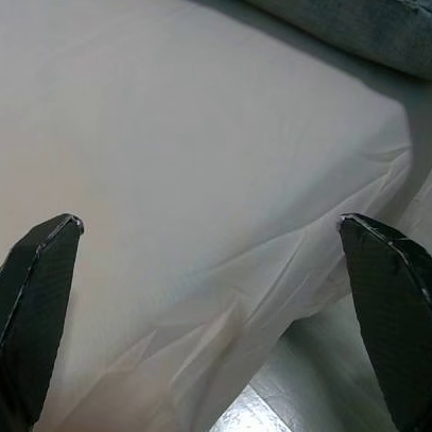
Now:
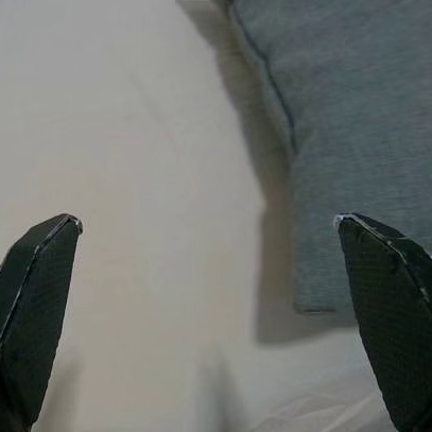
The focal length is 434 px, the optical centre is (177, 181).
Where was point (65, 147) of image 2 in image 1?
out of view
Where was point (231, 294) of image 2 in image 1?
hidden
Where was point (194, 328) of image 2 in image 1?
out of view
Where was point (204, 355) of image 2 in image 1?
out of view
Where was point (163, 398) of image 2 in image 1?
out of view
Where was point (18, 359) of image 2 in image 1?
on the gripper
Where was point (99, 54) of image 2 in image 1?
out of view
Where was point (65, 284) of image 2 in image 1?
on the gripper
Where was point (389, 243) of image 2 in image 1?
on the gripper
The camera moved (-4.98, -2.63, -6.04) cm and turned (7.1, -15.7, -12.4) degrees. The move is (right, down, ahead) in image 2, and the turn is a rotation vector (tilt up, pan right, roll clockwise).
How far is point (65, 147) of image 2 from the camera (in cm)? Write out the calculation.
In image 1: out of view, so can't triangulate
Depth ≈ 34.6 cm
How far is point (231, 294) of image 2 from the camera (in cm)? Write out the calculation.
In image 1: hidden, so can't triangulate
Depth ≈ 24.4 cm
